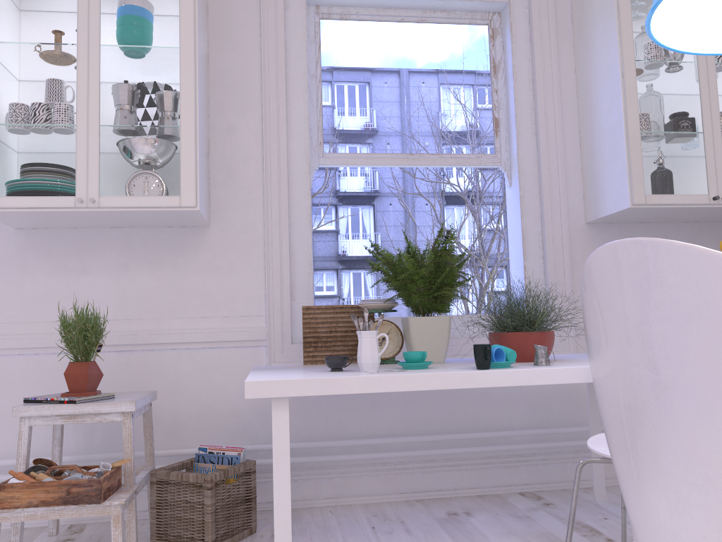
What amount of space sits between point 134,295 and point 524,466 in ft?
6.31

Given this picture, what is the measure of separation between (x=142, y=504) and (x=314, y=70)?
7.00ft

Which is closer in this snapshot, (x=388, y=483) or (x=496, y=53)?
(x=388, y=483)

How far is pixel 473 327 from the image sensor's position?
9.74ft

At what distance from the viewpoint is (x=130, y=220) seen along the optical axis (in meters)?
2.60

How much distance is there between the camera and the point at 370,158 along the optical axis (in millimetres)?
3077

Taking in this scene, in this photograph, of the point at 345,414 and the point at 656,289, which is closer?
the point at 656,289

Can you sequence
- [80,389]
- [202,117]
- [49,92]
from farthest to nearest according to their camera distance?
[202,117]
[49,92]
[80,389]

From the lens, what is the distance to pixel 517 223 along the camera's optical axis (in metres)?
3.10

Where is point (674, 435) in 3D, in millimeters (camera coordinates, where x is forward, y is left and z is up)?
(602, -302, -159)

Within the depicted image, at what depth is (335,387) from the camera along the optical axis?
5.95 ft

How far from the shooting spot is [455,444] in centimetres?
287

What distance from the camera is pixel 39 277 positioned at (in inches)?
106

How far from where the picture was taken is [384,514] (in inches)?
101

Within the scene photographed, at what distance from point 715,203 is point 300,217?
1.83 meters

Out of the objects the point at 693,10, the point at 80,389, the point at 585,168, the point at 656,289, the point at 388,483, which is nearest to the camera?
the point at 656,289

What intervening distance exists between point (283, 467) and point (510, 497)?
1342mm

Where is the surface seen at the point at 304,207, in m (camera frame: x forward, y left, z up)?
(2.91, 0.26, 0.30)

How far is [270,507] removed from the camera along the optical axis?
2661mm

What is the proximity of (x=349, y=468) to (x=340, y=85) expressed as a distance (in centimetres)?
183

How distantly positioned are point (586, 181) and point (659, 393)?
261 cm

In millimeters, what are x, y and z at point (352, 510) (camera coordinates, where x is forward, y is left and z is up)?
(2619, 37, -1003)

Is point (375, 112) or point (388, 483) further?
point (375, 112)
